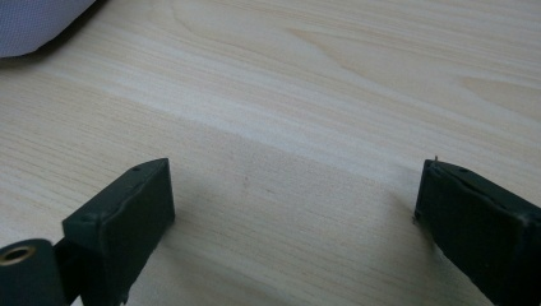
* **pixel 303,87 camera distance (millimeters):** 130
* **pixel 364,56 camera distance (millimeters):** 139
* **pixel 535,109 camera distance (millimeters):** 126
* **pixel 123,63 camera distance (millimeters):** 135
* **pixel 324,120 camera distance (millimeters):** 121
